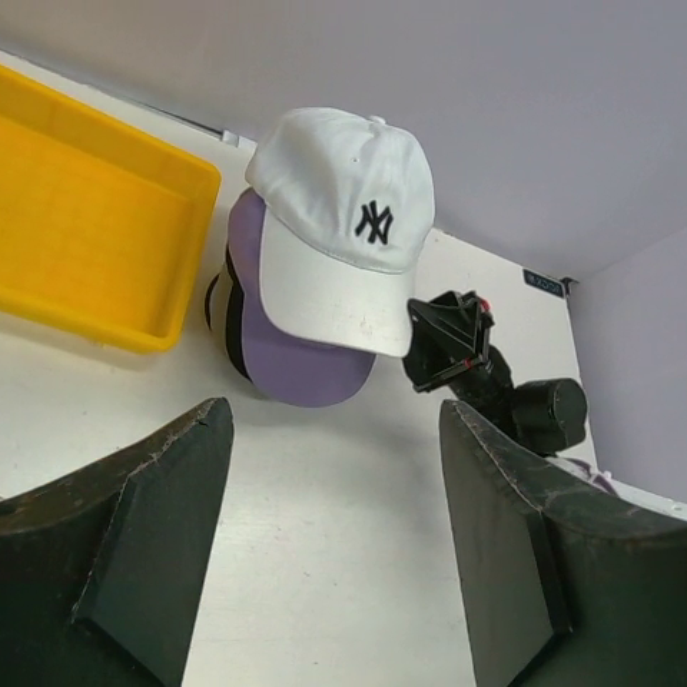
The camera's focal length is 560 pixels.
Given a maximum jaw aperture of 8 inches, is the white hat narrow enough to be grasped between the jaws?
Yes
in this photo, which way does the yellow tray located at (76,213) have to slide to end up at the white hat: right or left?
Right
